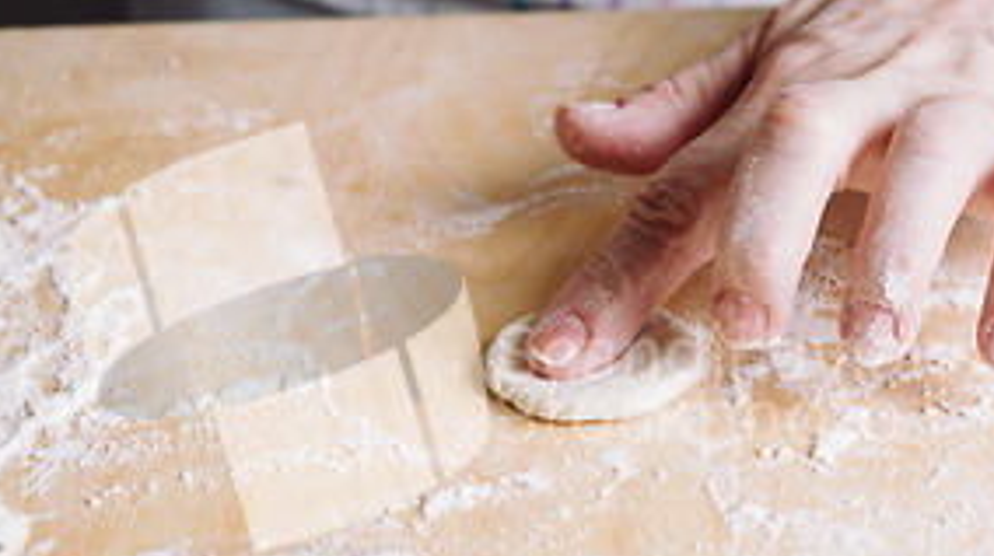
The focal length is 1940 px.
Question: How far is the flattened dough round from me, looking through this camera? In centimeters, please. Tell me briefly.
Answer: About 52.1 centimetres from the camera.

Question: How far is the spot at pixel (330, 257) from me, looking through this camera? In centimeters, please. Tell me briefly.
Answer: About 58.5 centimetres from the camera.

Question: How far is the spot at pixel (148, 515) from me, looking through this camera? In centimeters, please. Tell me briefly.
Answer: About 49.3 centimetres from the camera.

